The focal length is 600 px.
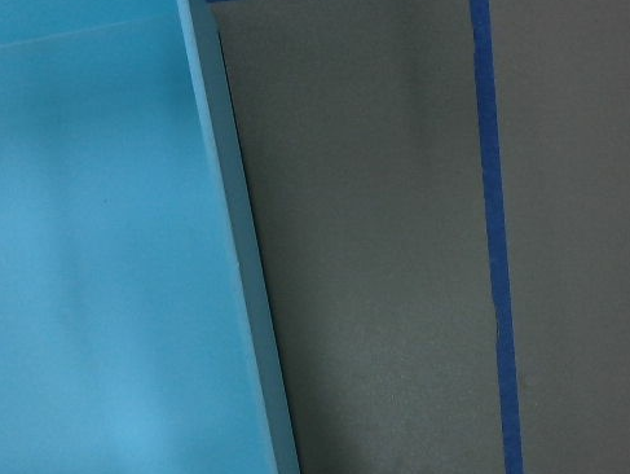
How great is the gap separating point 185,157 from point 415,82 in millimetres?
131

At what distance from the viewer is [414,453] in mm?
344

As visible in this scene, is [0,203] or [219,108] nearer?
[219,108]

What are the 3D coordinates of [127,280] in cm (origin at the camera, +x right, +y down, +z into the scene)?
(-10.5, 2.4, 33.7)

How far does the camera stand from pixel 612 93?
31.3 centimetres

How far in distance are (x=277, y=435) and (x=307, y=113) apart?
6.51 inches

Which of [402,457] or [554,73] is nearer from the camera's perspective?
[554,73]

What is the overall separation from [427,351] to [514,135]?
12.8 centimetres

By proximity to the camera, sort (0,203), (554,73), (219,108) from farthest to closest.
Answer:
(0,203) > (554,73) > (219,108)

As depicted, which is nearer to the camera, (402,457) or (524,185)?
(524,185)

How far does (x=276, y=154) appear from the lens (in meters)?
0.326

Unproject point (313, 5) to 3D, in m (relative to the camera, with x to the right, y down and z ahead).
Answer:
(-0.001, -0.123, 0.315)

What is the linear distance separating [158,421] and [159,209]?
122 millimetres

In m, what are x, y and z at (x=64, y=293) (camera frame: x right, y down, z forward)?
(-0.141, 0.032, 0.339)

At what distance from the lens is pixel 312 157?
1.067ft

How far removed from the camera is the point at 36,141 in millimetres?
329

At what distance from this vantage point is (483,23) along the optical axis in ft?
1.023

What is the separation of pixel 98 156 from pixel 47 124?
0.033 m

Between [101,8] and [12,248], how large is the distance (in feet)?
0.463

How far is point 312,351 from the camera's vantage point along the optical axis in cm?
33.9

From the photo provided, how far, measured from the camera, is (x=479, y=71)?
315 mm

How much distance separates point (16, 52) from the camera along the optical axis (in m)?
0.324

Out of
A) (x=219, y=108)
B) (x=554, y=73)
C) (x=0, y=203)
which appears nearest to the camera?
(x=219, y=108)
